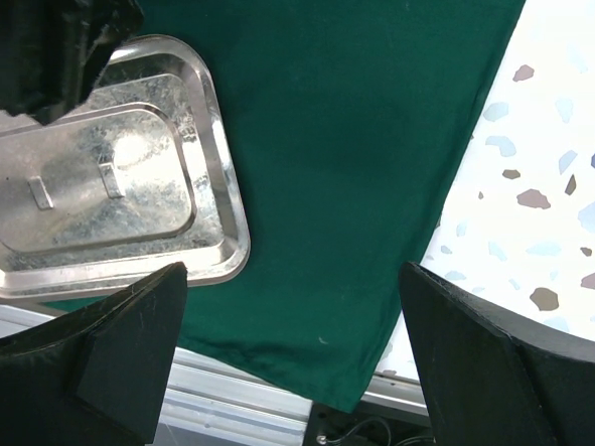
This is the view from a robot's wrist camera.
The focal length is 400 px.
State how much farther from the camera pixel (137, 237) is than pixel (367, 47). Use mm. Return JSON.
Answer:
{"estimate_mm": 61}
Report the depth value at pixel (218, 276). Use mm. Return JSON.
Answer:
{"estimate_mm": 285}
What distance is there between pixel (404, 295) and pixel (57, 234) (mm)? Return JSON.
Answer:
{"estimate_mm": 267}
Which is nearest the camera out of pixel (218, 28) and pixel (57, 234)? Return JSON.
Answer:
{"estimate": "pixel (218, 28)"}
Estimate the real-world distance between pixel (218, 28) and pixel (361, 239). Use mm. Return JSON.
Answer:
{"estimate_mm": 159}
